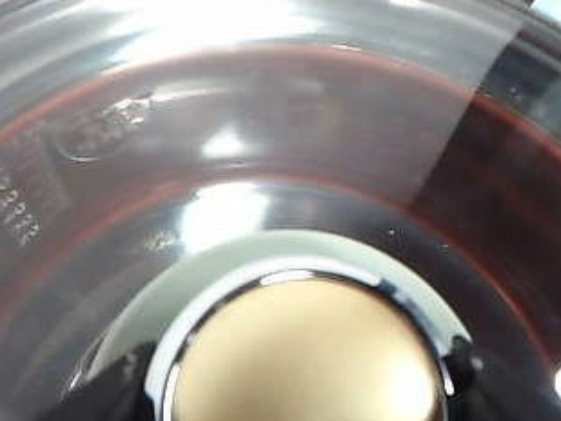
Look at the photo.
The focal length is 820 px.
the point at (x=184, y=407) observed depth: 4.2 inches
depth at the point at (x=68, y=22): 7.8 inches
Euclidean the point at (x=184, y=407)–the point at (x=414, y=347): 1.2 inches
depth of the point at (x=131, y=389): 4.4 inches
